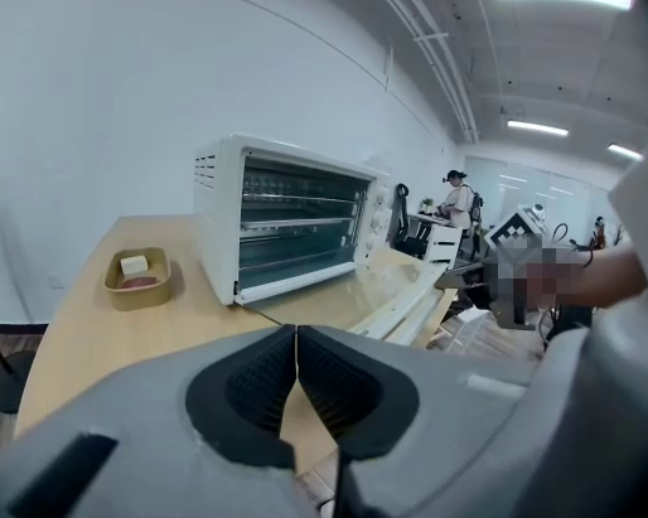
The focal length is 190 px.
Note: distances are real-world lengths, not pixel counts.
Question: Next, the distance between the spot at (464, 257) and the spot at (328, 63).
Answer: 4.370 m

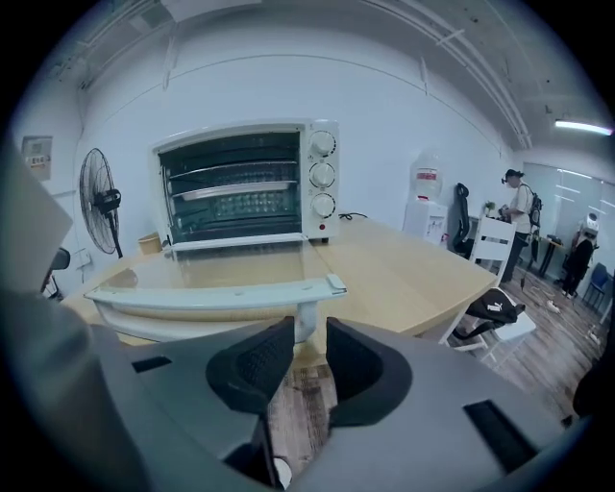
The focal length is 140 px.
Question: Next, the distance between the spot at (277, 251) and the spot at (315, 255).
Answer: 0.086 m

